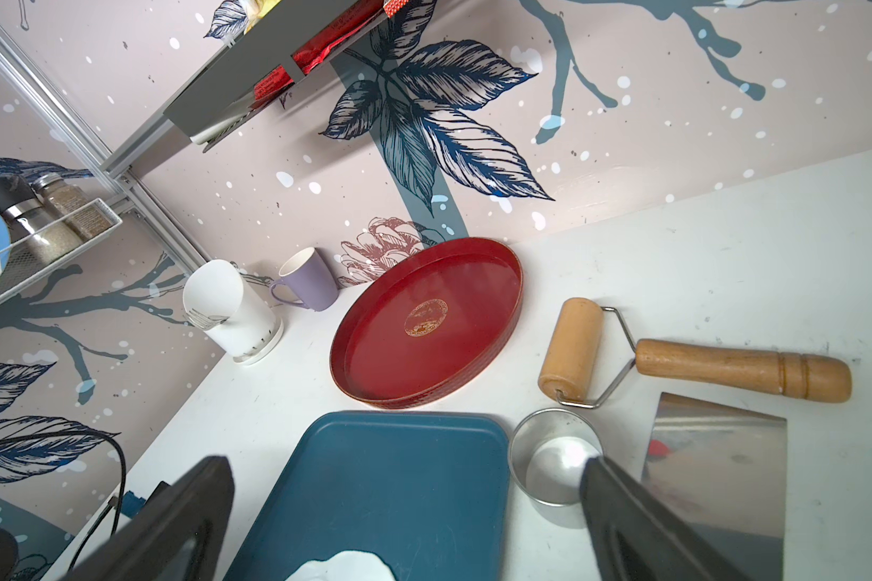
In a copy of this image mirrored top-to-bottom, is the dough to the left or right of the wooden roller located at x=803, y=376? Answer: Left
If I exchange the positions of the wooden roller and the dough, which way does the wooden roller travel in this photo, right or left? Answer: Left
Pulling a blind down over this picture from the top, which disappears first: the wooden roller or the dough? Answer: The wooden roller
